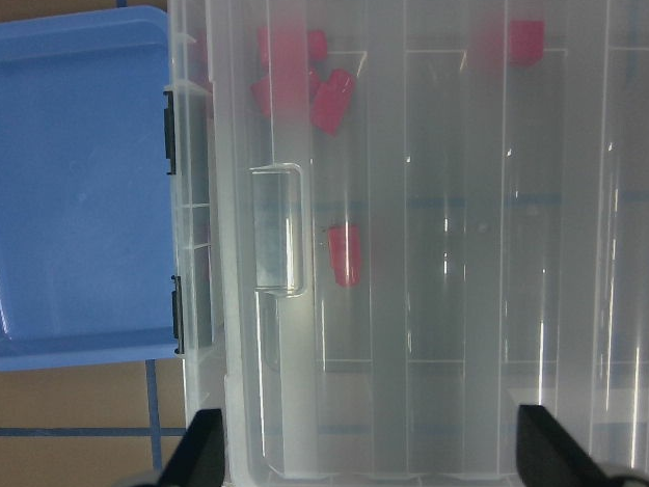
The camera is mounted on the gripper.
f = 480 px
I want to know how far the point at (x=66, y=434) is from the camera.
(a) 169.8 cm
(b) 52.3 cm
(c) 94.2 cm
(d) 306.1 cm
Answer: b
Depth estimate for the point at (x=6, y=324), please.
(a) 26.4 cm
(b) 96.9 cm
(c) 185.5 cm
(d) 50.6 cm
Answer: d
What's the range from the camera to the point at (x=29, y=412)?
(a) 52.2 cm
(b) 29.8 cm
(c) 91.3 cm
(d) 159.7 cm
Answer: a
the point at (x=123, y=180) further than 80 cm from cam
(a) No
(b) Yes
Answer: a
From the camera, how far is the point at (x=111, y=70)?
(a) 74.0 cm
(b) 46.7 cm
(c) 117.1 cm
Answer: b
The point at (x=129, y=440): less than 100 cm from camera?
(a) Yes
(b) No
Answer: a
